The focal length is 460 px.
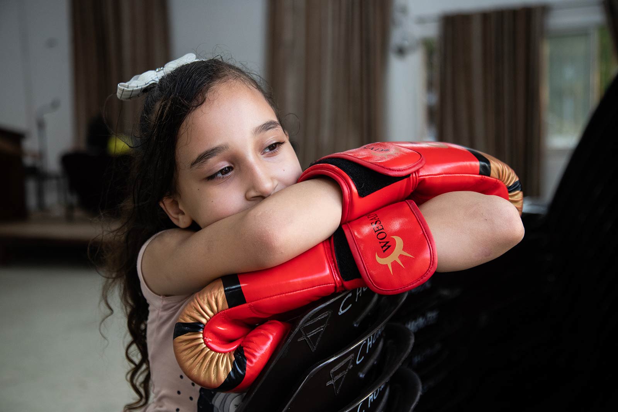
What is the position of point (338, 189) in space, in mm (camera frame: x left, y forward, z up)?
(-28, 447, 16)

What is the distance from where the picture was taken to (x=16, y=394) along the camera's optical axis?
5.40 ft

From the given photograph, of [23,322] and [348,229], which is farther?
[23,322]

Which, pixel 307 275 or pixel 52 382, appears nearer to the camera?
pixel 307 275

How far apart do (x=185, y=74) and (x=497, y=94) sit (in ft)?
14.9

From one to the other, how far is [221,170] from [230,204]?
0.15 ft

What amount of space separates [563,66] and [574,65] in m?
0.10

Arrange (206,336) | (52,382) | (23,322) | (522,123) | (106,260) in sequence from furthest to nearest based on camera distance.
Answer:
1. (522,123)
2. (23,322)
3. (52,382)
4. (106,260)
5. (206,336)

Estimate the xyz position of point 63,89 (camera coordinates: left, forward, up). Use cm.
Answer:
(321, 606, 152)

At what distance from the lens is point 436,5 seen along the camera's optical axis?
15.8 feet

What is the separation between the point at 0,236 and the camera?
347 centimetres

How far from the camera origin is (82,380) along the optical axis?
1.76m

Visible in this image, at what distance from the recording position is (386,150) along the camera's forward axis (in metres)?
0.48

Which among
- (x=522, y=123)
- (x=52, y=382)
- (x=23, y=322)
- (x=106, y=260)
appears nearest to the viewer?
(x=106, y=260)

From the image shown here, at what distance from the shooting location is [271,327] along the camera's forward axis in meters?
0.44

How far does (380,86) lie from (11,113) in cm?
499

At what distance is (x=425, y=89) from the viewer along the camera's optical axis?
494 cm

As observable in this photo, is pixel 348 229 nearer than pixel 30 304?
Yes

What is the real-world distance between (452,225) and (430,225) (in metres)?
0.02

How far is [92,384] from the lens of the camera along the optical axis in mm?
1729

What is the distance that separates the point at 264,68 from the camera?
5305 millimetres

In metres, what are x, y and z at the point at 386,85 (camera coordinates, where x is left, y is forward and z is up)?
(-0.83, 4.91, 1.28)

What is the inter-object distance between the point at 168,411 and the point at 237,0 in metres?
5.61
